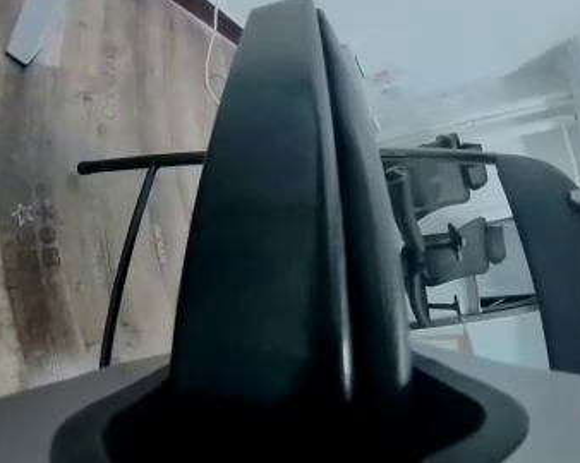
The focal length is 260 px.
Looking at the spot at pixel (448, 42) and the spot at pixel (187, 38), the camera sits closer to the spot at pixel (187, 38).
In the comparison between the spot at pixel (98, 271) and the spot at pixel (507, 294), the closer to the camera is the spot at pixel (98, 271).
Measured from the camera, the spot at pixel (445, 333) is 222.6 cm away.
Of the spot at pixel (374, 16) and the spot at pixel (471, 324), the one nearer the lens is the spot at pixel (374, 16).
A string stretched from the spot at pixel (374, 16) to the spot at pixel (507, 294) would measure 268.2 cm.
